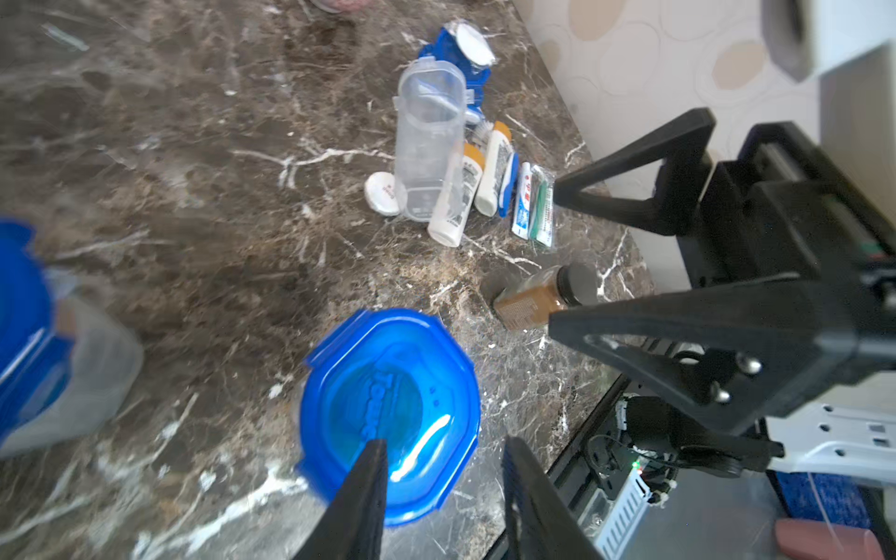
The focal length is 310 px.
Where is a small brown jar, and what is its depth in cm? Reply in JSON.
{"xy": [561, 288], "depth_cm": 29.6}
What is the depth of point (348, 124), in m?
0.340
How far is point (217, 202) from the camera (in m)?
0.258
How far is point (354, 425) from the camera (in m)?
0.131
